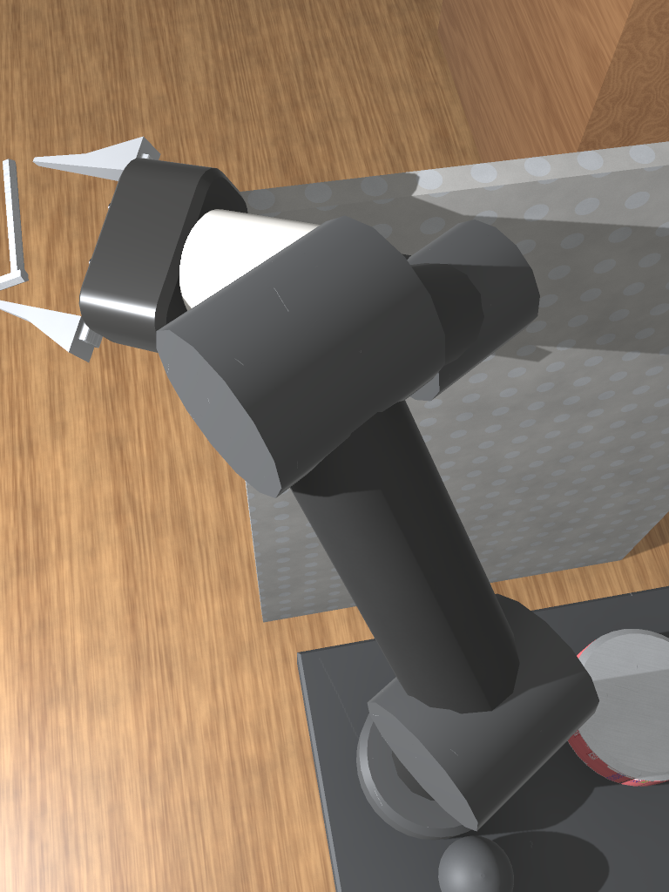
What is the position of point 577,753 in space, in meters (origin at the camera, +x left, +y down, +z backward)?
(-0.141, 0.179, -0.520)

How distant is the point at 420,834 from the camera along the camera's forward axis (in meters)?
0.479

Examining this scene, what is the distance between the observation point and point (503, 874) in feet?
1.522

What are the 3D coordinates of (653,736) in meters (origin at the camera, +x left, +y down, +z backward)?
(-0.178, 0.162, -0.499)

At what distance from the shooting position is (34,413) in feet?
5.000

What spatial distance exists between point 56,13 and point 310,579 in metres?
1.468

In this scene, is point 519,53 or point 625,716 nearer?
point 625,716

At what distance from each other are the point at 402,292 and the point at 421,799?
0.314 metres

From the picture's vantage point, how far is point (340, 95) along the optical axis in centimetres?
188.8

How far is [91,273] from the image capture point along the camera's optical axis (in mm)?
496

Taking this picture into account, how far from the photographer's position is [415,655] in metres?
0.329

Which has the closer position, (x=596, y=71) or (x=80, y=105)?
(x=596, y=71)

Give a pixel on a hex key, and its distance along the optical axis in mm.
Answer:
(13,228), 556 mm

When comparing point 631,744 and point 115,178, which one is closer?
point 631,744

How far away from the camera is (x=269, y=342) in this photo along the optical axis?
0.853 feet

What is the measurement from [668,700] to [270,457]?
1.150ft

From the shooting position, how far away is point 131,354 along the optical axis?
158.3 cm

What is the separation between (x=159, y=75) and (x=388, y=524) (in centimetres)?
183.0
